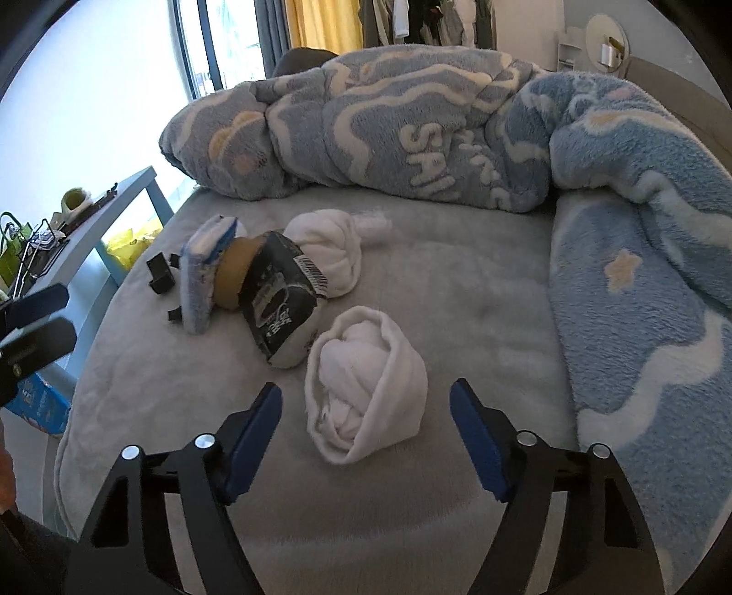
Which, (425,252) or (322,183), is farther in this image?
(322,183)

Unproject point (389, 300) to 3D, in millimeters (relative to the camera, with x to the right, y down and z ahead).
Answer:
(16, -6, 189)

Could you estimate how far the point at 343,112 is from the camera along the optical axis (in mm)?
247

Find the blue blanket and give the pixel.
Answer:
(641, 293)

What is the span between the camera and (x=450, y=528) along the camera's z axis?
3.68 inches

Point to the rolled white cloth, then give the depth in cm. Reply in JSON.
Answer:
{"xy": [366, 389], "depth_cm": 11.2}

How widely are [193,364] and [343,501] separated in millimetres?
123

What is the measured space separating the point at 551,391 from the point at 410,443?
9.1 cm

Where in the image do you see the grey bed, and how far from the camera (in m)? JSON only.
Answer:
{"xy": [457, 283], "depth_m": 0.197}

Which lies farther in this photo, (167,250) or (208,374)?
(167,250)

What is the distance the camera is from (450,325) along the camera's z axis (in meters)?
0.172

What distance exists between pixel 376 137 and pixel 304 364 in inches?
8.93

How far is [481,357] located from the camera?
155mm

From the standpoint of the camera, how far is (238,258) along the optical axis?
16.9cm

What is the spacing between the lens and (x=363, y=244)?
0.754ft

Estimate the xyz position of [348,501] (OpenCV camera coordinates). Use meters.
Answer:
(-0.007, 0.088, 0.107)

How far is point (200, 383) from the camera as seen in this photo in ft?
0.477

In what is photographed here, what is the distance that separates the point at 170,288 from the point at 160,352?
74mm

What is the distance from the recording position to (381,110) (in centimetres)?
24.0

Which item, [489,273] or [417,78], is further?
[417,78]
